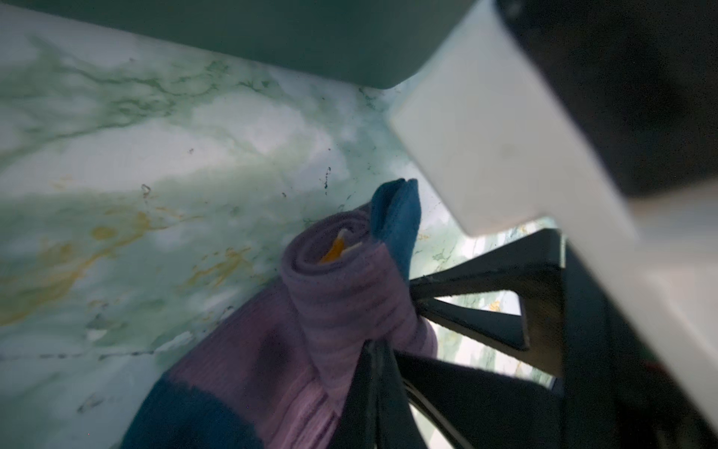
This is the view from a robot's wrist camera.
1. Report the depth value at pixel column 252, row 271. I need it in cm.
11.0
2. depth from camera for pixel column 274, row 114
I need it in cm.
12.4
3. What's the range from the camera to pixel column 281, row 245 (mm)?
120
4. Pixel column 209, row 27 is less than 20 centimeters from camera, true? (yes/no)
yes
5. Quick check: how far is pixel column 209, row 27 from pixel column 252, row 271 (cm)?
9.0
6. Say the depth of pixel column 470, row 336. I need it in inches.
4.9
